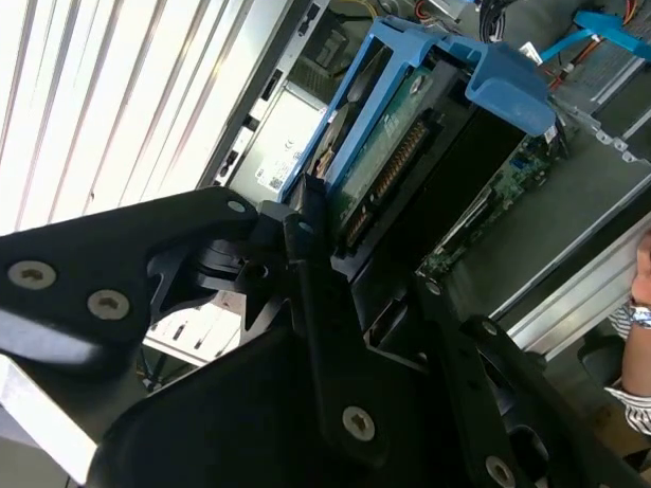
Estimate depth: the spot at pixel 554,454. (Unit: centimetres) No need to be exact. 9
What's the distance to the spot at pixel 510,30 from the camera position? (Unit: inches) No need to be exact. 18
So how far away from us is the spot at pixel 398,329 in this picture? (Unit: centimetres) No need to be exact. 12
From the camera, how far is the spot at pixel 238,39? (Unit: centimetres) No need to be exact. 47
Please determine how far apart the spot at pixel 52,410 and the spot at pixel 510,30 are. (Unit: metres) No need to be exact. 0.54
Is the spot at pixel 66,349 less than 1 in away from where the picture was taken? No
